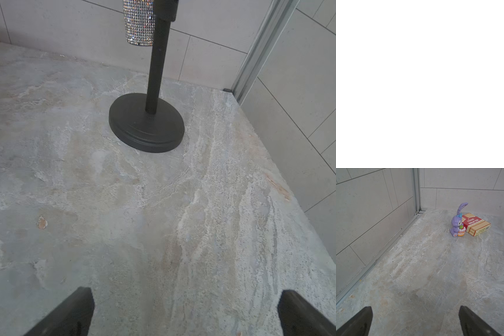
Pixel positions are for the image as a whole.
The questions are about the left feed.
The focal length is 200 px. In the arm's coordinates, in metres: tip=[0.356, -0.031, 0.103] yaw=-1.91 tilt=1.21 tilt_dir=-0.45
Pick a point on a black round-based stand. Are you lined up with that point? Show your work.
Black round-based stand: at (147, 124)
Spot straight below the gripper: (156, 325)
Offset right in the picture ≈ -0.043 m
Offset up in the picture ≈ 0.217 m
Picture right, in the arm's axes = (cos(yaw), sin(yaw)) = (cos(-1.91), sin(-1.91)) = (-0.333, -0.943)
Picture up, in the arm's axes = (-sin(yaw), cos(yaw)) = (0.943, -0.333)
Move = offset right × picture right + offset up × picture up = -0.043 × (-0.333, -0.943) + 0.217 × (0.943, -0.333) = (0.219, -0.032) m
Goal = tip + move = (0.356, -0.031) + (0.219, -0.032) = (0.575, -0.063) m
Distance to move = √(0.219² + (-0.032)²) = 0.221 m
Lined up (within 0.02 m)? 0.221 ≥ 0.02, so no
